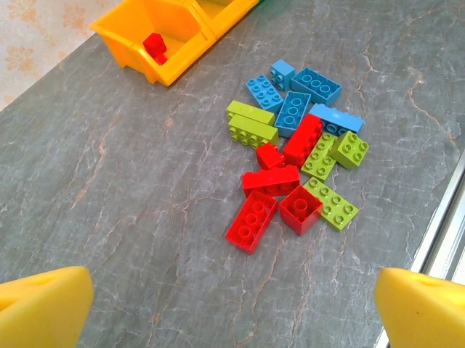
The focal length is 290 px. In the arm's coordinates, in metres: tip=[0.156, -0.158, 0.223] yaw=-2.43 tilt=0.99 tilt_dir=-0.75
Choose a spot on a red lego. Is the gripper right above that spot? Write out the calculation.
Red lego: at (248, 228)
Where the gripper would land: (272, 321)
Offset right in the image ≈ -0.019 m
Offset up in the image ≈ 0.090 m
Image right, in the arm's axes = (cos(yaw), sin(yaw)) = (cos(-2.43), sin(-2.43)) = (-0.757, -0.653)
Image up, in the arm's axes = (-sin(yaw), cos(yaw)) = (0.653, -0.757)
Move = offset right × image right + offset up × image up = -0.019 × (-0.757, -0.653) + 0.090 × (0.653, -0.757) = (0.073, -0.056) m
New position = tip + move = (0.156, -0.158) + (0.073, -0.056) = (0.229, -0.214) m
Distance to move = √(0.073² + (-0.056)²) = 0.092 m
Lined up (within 0.02 m)? 0.092 ≥ 0.02, so no
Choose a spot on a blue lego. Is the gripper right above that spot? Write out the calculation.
Blue lego: at (325, 90)
Where the gripper would land: (272, 321)
Offset right in the image ≈ 0.096 m
Offset up in the image ≈ 0.281 m
Image right, in the arm's axes = (cos(yaw), sin(yaw)) = (cos(-2.43), sin(-2.43)) = (-0.757, -0.653)
Image up, in the arm's axes = (-sin(yaw), cos(yaw)) = (0.653, -0.757)
Move = offset right × image right + offset up × image up = 0.096 × (-0.757, -0.653) + 0.281 × (0.653, -0.757) = (0.111, -0.275) m
New position = tip + move = (0.156, -0.158) + (0.111, -0.275) = (0.267, -0.433) m
Distance to move = √(0.111² + (-0.275)²) = 0.297 m
Lined up (within 0.02 m)? 0.297 ≥ 0.02, so no
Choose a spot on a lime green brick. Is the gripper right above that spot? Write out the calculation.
Lime green brick: at (338, 212)
Where the gripper would land: (272, 321)
Offset right in the image ≈ 0.080 m
Offset up in the image ≈ 0.105 m
Image right, in the arm's axes = (cos(yaw), sin(yaw)) = (cos(-2.43), sin(-2.43)) = (-0.757, -0.653)
Image up, in the arm's axes = (-sin(yaw), cos(yaw)) = (0.653, -0.757)
Move = offset right × image right + offset up × image up = 0.080 × (-0.757, -0.653) + 0.105 × (0.653, -0.757) = (0.008, -0.132) m
New position = tip + move = (0.156, -0.158) + (0.008, -0.132) = (0.164, -0.290) m
Distance to move = √(0.008² + (-0.132)²) = 0.132 m
Lined up (within 0.02 m)? 0.132 ≥ 0.02, so no
